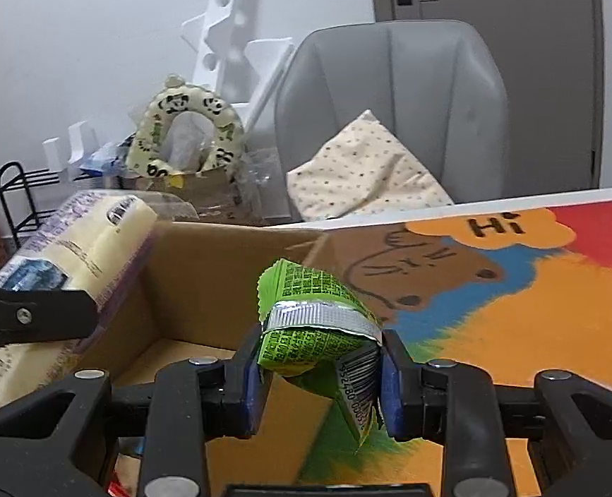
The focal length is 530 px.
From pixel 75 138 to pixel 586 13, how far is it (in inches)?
81.67

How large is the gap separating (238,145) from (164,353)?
4.511 ft

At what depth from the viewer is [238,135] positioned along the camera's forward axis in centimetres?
167.0

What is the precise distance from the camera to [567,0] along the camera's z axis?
1640mm

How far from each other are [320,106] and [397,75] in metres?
0.177

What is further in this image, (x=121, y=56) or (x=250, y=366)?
(x=121, y=56)

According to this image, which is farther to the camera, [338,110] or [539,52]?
[539,52]

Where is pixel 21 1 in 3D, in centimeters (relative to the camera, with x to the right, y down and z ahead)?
(-120.9, -101.0, 181.0)

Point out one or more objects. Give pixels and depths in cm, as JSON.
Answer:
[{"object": "green packet", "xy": [313, 319], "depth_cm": 12.4}, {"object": "counter", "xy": [559, 312], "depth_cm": 36.5}]

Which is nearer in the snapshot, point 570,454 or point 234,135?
point 570,454

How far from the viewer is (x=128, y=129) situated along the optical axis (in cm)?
203.4

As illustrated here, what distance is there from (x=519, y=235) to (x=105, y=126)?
1.932 meters

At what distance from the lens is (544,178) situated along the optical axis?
77.68 inches

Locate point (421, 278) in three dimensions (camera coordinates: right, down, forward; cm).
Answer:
(9.7, 2.6, 44.0)

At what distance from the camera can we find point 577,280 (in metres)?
0.396

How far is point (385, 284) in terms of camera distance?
44.3 centimetres

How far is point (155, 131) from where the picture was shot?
1.686 metres

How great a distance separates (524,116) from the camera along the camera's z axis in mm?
1870
